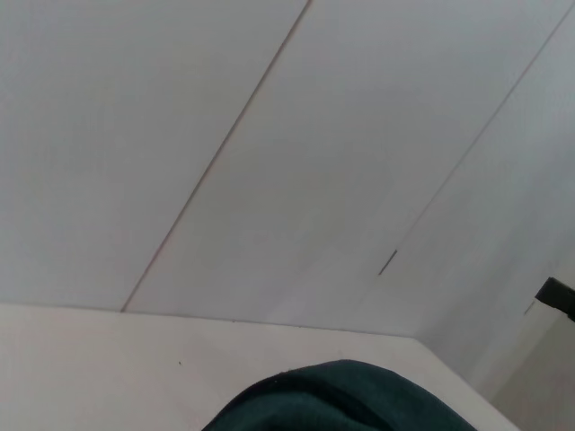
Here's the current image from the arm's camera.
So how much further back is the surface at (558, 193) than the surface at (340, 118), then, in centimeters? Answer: 48.3
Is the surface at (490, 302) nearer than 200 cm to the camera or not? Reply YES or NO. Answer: YES
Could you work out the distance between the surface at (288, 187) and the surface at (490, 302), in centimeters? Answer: 76.9
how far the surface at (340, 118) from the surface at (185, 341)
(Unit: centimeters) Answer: 27.2
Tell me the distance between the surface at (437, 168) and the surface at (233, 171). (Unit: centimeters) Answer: 32.7
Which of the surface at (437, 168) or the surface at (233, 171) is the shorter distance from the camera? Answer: surface at (233, 171)
